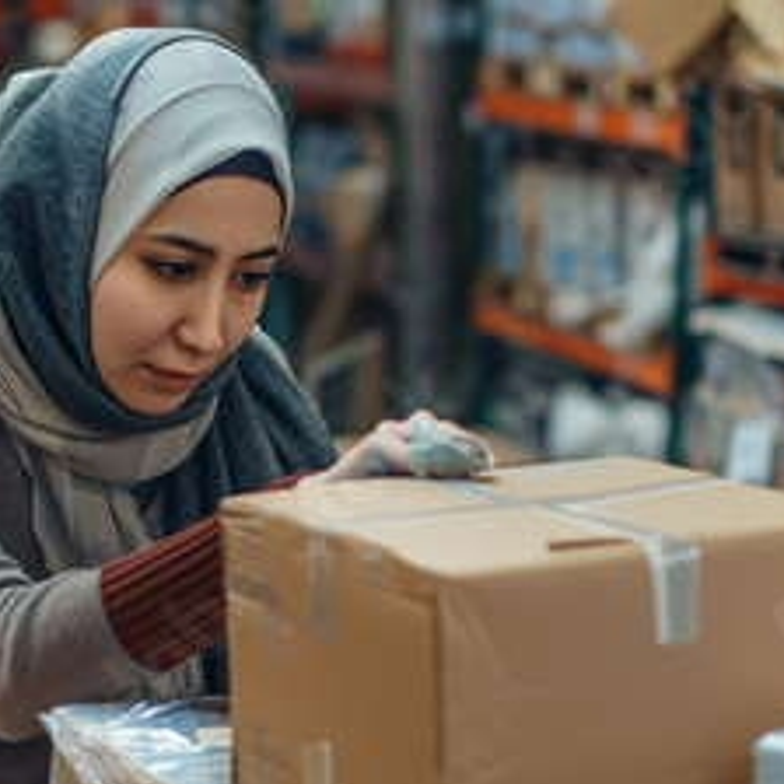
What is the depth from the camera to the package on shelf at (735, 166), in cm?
474.6
